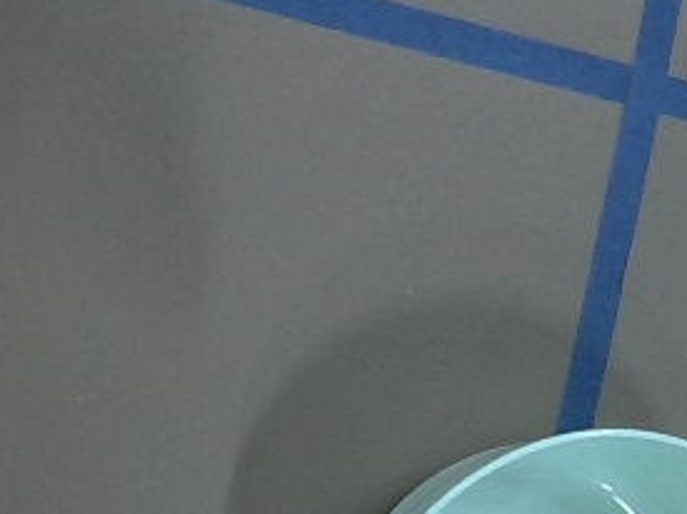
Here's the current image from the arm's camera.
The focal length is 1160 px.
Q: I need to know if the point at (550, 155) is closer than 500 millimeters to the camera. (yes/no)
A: Yes
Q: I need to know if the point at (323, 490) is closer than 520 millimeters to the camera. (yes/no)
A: Yes
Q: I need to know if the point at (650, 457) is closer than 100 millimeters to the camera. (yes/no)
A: No
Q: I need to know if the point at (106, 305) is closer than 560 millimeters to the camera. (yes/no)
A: Yes
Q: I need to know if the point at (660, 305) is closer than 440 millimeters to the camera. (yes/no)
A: Yes
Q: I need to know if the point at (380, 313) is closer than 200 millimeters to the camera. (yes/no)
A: No
